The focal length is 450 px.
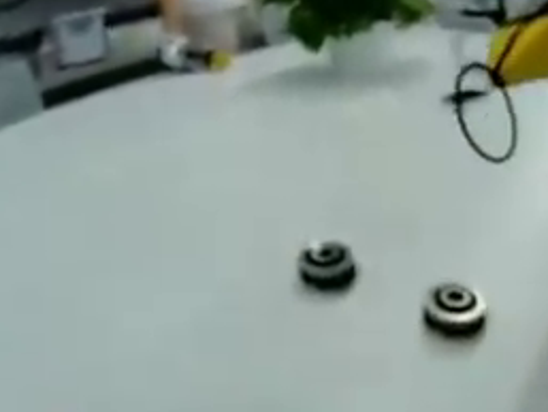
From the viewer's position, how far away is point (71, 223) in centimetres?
46.5

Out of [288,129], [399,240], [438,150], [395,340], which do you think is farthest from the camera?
[288,129]

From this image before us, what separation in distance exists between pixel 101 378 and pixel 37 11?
8.889ft

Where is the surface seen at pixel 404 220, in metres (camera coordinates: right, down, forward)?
(0.118, 0.013, 0.401)

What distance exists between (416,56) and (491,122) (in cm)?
63.8

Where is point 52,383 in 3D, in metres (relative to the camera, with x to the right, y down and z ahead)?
(-0.151, 0.115, 0.261)

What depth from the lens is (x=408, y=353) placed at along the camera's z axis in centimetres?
26.1

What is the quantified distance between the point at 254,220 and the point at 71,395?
23.5 cm

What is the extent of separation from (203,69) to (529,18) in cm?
107.1

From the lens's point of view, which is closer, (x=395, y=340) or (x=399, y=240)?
(x=395, y=340)

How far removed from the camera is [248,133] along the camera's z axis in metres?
0.661

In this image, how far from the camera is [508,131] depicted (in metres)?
0.597

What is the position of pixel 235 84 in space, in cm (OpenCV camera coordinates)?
(-8.9, -27.2, 98.9)

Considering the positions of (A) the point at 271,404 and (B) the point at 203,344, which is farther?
(B) the point at 203,344

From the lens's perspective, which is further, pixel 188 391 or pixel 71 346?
pixel 71 346

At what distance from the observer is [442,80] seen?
91.3 cm

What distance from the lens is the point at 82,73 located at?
216.1 cm

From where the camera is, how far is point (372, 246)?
371 millimetres

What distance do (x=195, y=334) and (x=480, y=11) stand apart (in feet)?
7.124

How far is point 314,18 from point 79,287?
74.8 cm

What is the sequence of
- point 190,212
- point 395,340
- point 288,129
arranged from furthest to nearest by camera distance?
point 288,129 > point 190,212 > point 395,340

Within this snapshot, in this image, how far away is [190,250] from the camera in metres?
0.392

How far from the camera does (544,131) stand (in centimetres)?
59.4
